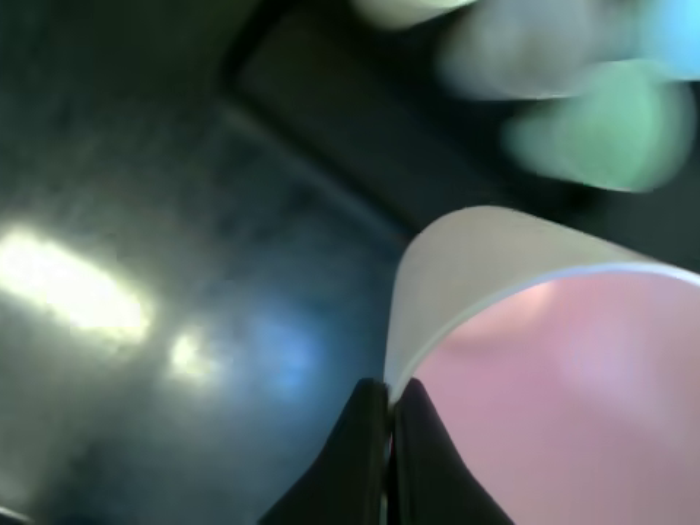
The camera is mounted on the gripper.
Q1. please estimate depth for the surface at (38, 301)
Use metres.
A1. 0.289 m, roughly.

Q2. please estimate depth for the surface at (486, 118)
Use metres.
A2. 0.343 m, roughly.

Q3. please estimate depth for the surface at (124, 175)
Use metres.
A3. 0.291 m, roughly.

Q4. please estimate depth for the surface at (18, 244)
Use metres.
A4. 0.282 m, roughly.

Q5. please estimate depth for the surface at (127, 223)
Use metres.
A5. 0.296 m, roughly.

